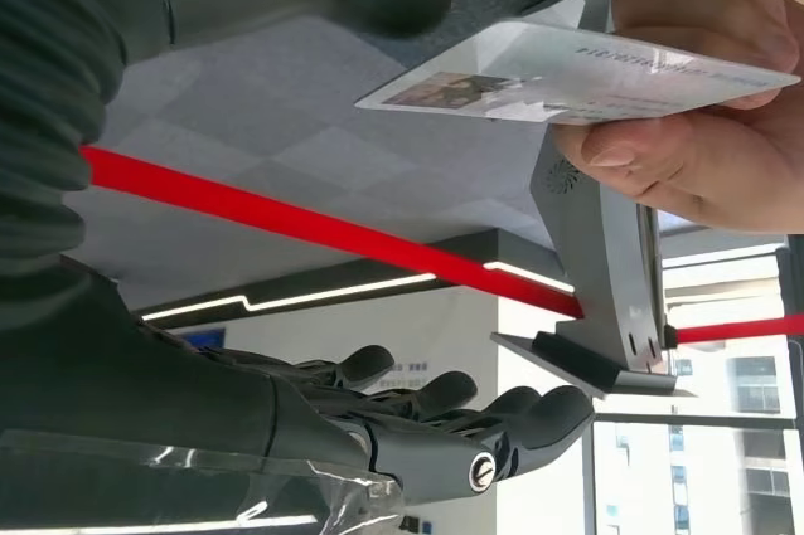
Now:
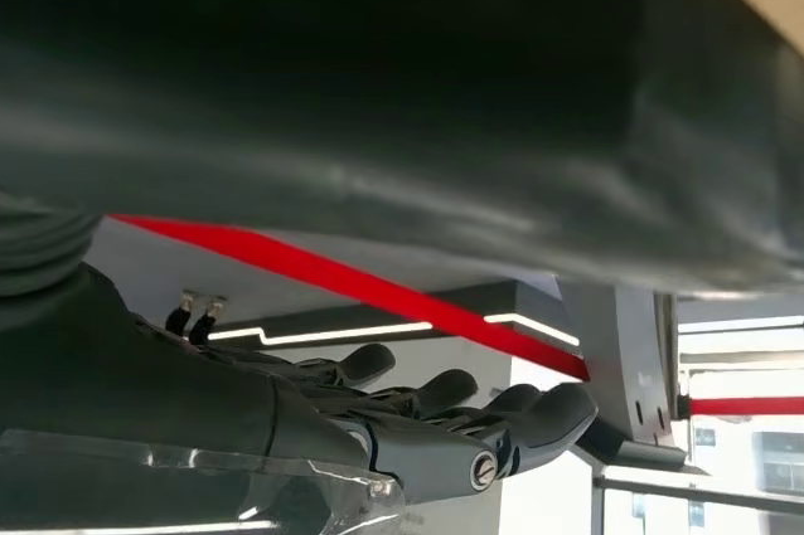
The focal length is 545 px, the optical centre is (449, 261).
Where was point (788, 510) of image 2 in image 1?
[761, 426]
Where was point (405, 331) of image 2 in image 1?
[394, 286]
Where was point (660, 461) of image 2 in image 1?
[653, 387]
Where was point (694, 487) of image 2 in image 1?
[676, 413]
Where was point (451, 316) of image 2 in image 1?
[449, 264]
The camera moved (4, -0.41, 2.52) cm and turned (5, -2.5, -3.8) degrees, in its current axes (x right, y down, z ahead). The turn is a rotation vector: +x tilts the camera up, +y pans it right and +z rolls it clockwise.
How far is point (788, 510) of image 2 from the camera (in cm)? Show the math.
Match in image 1: (761, 426)
Lens distortion: small
Corrected for the turn = (761, 426) rotated by (-5, 2.5, 3.8) degrees = (790, 507)
Shift in y = 507 − 510 = -3 px, too small to triangulate
Depth ≈ 291.1 cm
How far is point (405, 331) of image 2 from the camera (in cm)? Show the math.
Match in image 1: (394, 286)
Lens distortion: small
Corrected for the turn = (394, 286) rotated by (-5, 2.5, 3.8) degrees = (414, 331)
Shift in x = 414 − 405 = 9 px, too small to triangulate
Depth ≈ 394.3 cm
